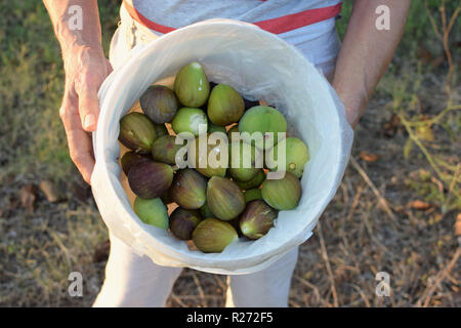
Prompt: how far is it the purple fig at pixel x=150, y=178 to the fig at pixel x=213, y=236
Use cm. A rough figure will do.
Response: 10

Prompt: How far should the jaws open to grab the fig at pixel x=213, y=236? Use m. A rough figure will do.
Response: 0.05

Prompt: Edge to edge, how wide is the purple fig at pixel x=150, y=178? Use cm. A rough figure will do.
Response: 5

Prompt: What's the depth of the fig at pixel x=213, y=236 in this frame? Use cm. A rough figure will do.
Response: 91

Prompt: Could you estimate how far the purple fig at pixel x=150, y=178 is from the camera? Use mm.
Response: 918

